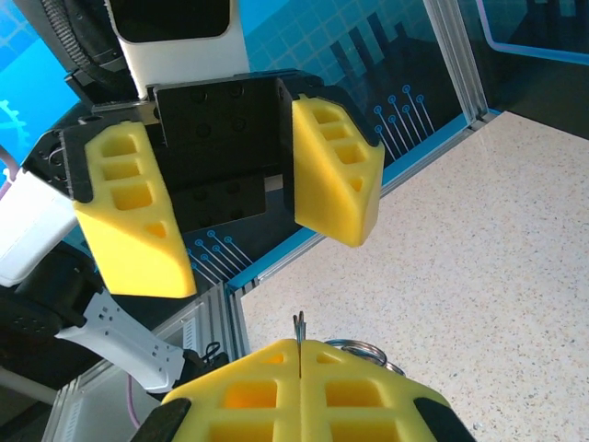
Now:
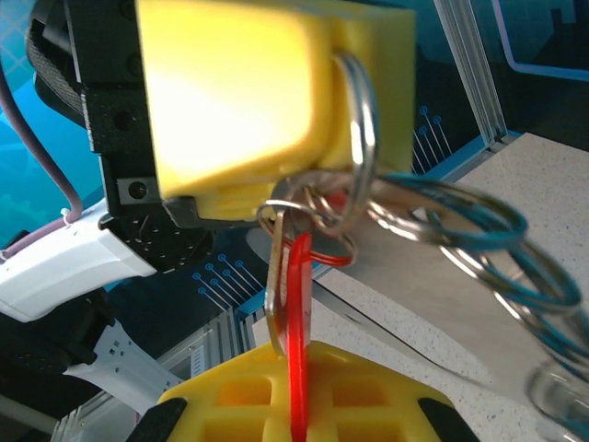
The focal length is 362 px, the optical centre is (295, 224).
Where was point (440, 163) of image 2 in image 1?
[423, 141]
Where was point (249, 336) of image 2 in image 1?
[238, 308]
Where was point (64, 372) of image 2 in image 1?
[57, 335]
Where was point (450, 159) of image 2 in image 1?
[433, 137]
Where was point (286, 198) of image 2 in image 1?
moved
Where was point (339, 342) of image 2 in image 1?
[320, 311]
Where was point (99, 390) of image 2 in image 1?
[97, 361]
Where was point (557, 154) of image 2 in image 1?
[532, 132]
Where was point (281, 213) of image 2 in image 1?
moved
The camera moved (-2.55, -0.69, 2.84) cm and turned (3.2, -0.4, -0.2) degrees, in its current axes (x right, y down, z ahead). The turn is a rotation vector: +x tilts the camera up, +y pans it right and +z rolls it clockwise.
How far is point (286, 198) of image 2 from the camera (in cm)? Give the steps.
Same point in image 1: it moved, so can't triangulate
Depth ≈ 6.0 cm
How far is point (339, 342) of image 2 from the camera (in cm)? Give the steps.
Same point in image 1: (320, 311)
Lens distortion: small
With the camera's turn undone = (320, 311) rotated by (-3.2, 0.4, 0.2) degrees = (323, 333)
Parallax in x = 323 − 339 = -16 px
Pixels from centre = 323 − 295 = 28 px
Depth = (focal length × move right − pixels from centre × move ahead) / parallax = (362 × (-2.55) − 28 × 2.84) / (-16) = (-923.1 − 79.52) / (-16) = -1002.62 / (-16) = 62.7 cm
